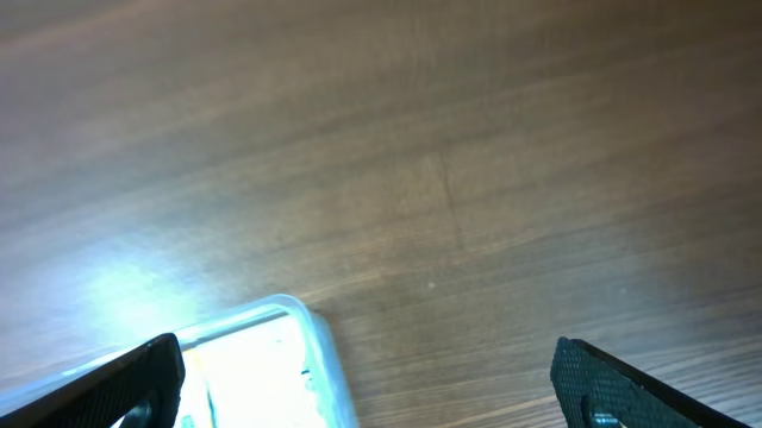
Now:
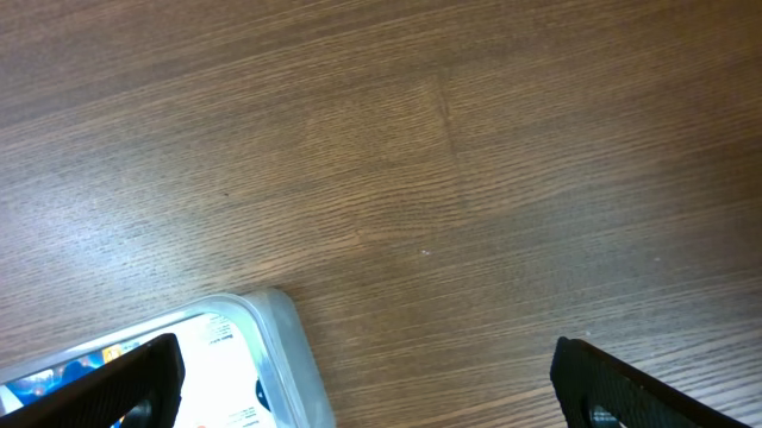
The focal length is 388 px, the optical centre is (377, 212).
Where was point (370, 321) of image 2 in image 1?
[388, 340]
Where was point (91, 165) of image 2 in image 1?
[183, 219]
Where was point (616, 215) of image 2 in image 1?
[584, 255]
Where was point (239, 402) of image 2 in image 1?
[285, 392]
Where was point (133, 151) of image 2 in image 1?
[215, 208]
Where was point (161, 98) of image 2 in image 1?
[237, 170]
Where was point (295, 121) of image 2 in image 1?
[333, 186]
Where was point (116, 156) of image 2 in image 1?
[202, 212]
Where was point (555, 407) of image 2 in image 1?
[546, 417]
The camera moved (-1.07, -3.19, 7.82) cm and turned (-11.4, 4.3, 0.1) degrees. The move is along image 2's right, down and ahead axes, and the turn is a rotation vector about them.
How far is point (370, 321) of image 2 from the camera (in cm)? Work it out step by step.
In image 1: (388, 340)
Lens distortion: small
Corrected for the turn = (388, 340) rotated by (11.4, -4.3, -0.1) degrees = (359, 259)
Disparity in y = 259 − 321 = -62 px
Pixels from centre = 259 − 212 = 47 px
Depth = (focal length × move down − pixels from centre × move ahead) / disparity = (388 × (-3.19) − 47 × 7.82) / (-62) = (-1237.72 − 367.54) / (-62) = -1605.26 / (-62) = 25.9 cm
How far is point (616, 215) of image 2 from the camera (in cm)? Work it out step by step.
In image 1: (584, 255)
Lens distortion: small
Corrected for the turn = (584, 255) rotated by (11.4, -4.3, -0.1) degrees = (548, 177)
Disparity in x = 548 − 616 = -68 px
Pixels from centre = 548 − 377 = 171 px
Depth = (focal length × move right − pixels from centre × move ahead) / disparity = (388 × (-1.07) − 171 × 7.82) / (-68) = (-415.16 − 1337.22) / (-68) = -1752.38 / (-68) = 25.8 cm
